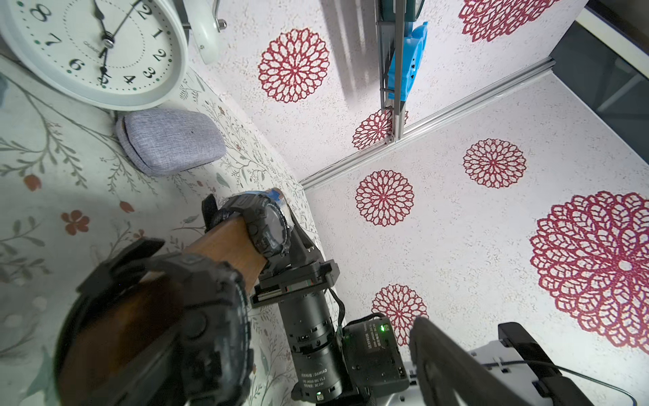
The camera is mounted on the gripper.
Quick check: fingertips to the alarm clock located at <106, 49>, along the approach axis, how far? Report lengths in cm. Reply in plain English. Around 12.2 cm forward.
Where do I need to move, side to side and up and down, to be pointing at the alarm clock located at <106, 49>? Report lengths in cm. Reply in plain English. Slide 14.0 cm to the left and 10.5 cm up.
